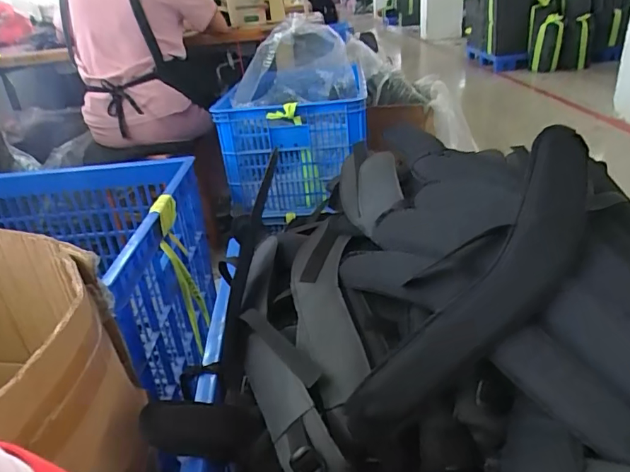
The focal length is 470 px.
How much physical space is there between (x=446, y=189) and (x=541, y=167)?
5.55 inches

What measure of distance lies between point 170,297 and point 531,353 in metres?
0.741

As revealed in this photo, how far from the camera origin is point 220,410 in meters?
0.590

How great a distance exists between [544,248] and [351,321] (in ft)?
0.825

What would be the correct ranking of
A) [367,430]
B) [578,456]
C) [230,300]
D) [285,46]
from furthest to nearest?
[285,46] > [230,300] > [367,430] > [578,456]

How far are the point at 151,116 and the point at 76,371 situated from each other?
3.688ft

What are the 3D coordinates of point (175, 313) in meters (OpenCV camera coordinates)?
(-0.310, 0.173, 1.045)

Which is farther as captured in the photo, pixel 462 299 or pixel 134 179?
pixel 134 179

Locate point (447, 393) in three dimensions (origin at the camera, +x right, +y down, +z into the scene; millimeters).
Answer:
(151, 179, 532)

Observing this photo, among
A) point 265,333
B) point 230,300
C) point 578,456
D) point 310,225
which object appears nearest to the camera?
point 578,456

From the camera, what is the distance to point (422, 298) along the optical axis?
60.0cm

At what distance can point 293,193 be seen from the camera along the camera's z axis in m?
1.308

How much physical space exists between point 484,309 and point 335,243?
273 mm

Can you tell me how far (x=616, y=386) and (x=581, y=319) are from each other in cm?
7.9

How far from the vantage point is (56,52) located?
1542mm

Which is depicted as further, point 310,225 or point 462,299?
point 310,225

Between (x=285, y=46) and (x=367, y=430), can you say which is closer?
(x=367, y=430)

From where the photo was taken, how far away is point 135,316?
87.5 centimetres

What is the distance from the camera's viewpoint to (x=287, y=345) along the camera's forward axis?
0.626 meters

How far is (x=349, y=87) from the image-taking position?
1432mm

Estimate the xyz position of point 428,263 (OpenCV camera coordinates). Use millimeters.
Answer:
(150, 37, 617)

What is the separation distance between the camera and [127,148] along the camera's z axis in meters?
1.441

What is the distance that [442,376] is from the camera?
0.528m
